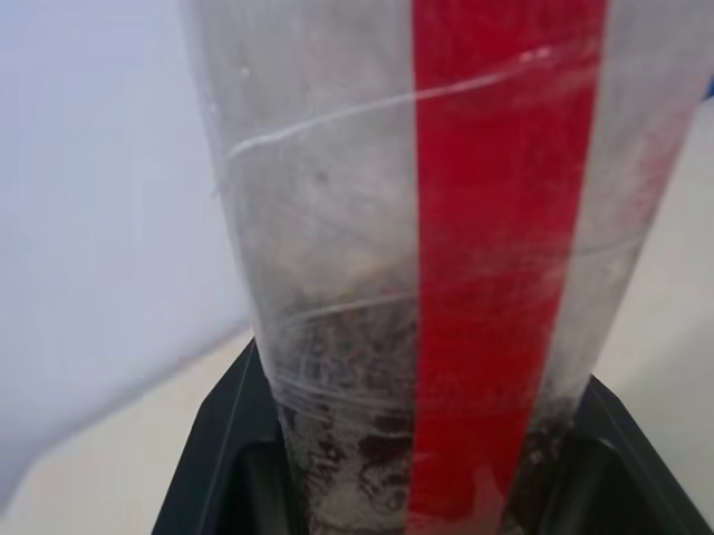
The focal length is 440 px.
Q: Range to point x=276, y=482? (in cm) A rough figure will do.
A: About 6 centimetres.
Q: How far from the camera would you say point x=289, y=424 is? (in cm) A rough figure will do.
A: I'd estimate 6 centimetres.
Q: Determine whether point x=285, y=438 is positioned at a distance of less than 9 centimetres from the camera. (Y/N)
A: Y
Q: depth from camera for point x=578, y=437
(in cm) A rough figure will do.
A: Maybe 6 centimetres.
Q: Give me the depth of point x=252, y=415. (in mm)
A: Approximately 63 millimetres.
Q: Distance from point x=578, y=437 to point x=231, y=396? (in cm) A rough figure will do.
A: Roughly 5 centimetres in a straight line.
